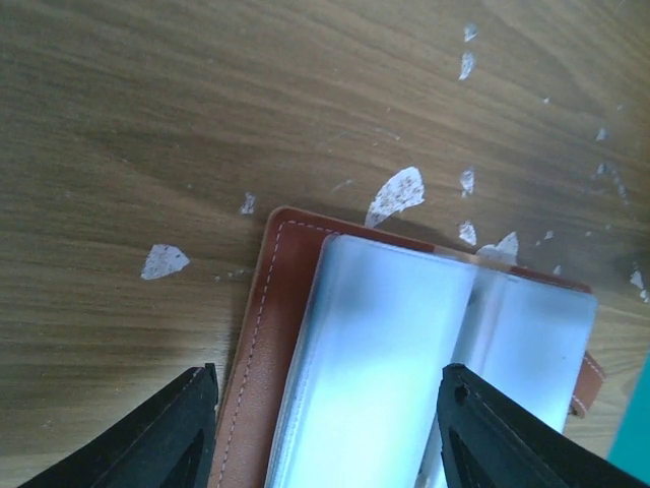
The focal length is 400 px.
distance camera point (160, 99)
Answer: 0.096 m
Between point (159, 413) and point (364, 437), what's the distance?
Answer: 0.072 m
Which of point (315, 341) and point (445, 53) is at the greater distance from the camera?
Answer: point (445, 53)
Find the distance between point (364, 437) and the camera.
Answer: 0.121 m
Which is farther away in this picture, point (171, 54) or point (453, 27)?
Answer: point (453, 27)
What's the distance from my viewpoint to point (159, 413)?
Answer: 0.069 m
How far would I have to move to get from point (315, 341) to point (160, 99) in a straight line?
Answer: 0.073 m
